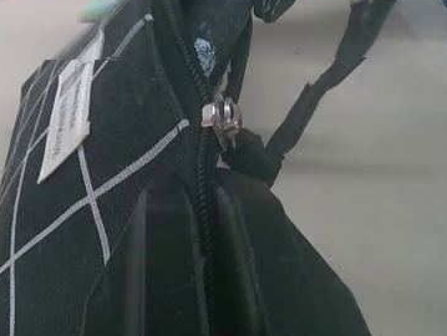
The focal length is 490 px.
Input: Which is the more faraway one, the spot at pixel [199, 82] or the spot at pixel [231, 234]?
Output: the spot at pixel [199, 82]
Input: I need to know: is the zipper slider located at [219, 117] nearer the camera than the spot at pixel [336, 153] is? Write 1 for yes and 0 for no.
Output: 1
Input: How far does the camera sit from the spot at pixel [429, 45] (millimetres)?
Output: around 308 millimetres
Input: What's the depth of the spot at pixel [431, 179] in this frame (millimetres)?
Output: around 220 millimetres
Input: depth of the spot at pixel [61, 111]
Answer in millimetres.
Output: around 165 millimetres
